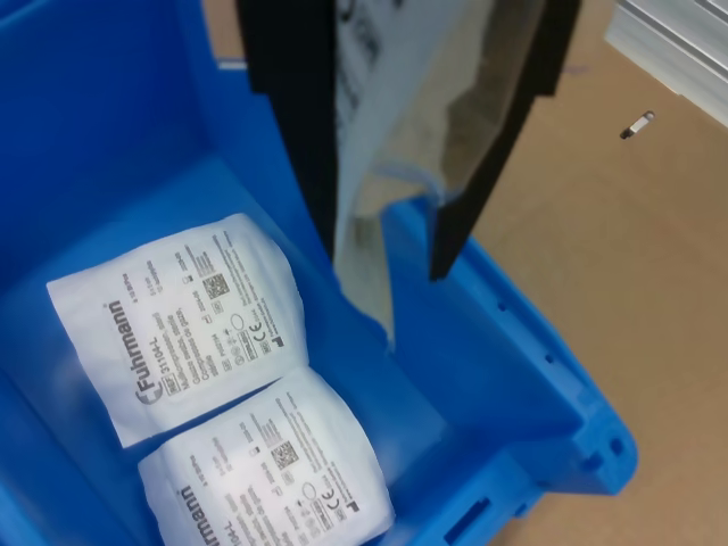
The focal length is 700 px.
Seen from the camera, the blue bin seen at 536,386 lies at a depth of 21 centimetres.
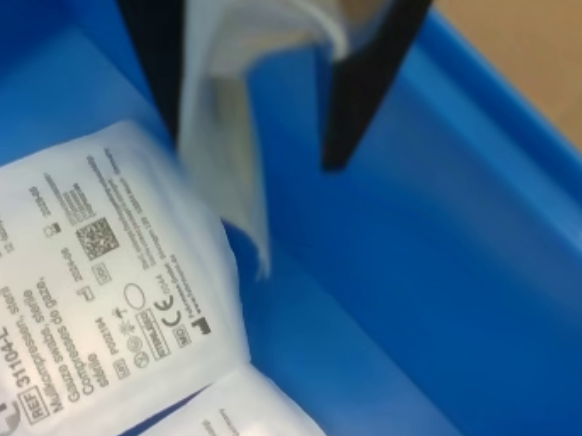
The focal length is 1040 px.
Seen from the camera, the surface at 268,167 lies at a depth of 26 centimetres.
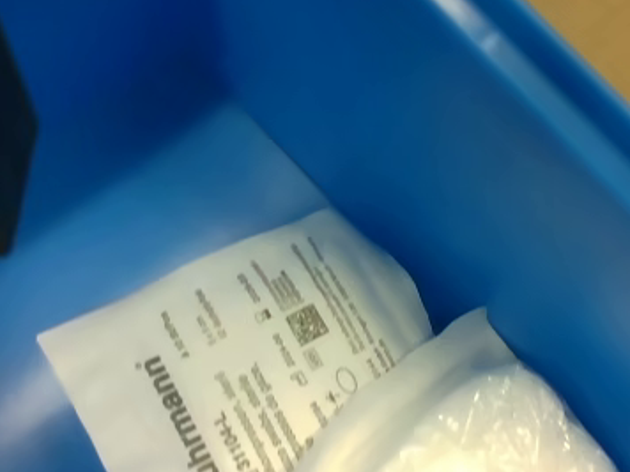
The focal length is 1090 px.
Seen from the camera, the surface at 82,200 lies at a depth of 31 centimetres.
